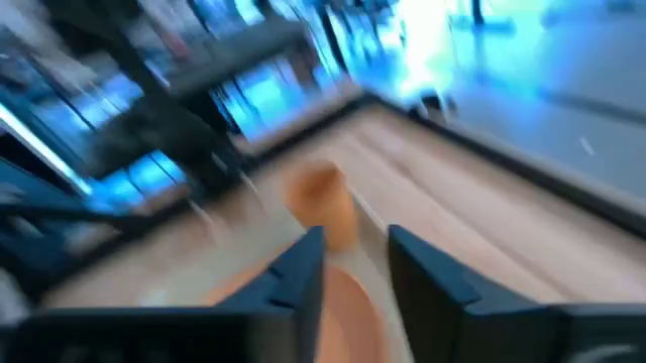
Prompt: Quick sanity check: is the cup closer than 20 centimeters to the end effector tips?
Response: No

